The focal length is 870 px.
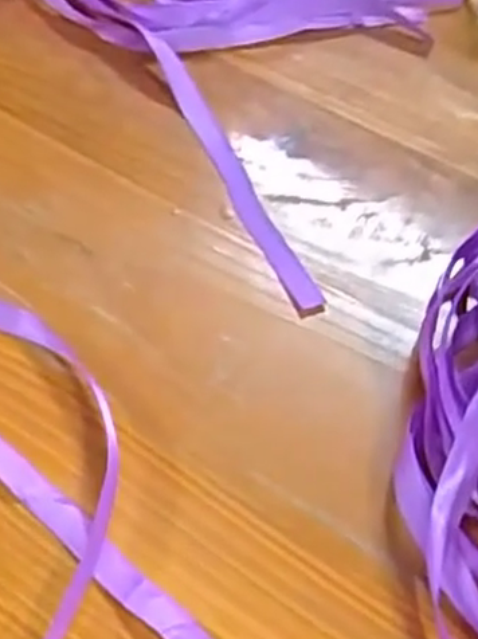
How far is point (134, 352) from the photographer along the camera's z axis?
283mm

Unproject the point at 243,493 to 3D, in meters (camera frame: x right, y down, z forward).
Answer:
(0.001, 0.051, 0.254)

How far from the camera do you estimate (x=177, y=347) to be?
0.937 ft

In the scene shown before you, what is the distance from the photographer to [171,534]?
24.6 centimetres

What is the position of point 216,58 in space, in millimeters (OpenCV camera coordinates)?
(-9, -111, 377)

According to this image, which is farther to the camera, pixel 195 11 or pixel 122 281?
pixel 195 11

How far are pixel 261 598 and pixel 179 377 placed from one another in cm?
7.5

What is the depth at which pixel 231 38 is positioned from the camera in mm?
383

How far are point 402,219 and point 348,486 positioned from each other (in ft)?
0.38

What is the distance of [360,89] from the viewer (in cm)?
36.7

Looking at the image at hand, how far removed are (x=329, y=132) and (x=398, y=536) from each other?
0.17m

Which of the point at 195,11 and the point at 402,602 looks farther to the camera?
the point at 195,11

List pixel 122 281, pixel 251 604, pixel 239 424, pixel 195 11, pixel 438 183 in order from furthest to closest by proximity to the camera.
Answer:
pixel 195 11, pixel 438 183, pixel 122 281, pixel 239 424, pixel 251 604

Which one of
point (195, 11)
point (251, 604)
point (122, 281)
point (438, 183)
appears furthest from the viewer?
point (195, 11)

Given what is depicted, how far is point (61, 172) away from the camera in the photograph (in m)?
0.33

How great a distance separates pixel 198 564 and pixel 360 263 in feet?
0.44

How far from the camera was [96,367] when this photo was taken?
0.28m

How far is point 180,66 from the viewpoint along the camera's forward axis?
0.37 metres

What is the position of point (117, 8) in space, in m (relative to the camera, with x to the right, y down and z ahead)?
(-0.053, -0.135, 0.384)

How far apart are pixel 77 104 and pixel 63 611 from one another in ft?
0.68

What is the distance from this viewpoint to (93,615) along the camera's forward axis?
0.758ft

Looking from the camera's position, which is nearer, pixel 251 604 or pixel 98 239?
pixel 251 604

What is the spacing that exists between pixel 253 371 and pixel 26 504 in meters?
0.08
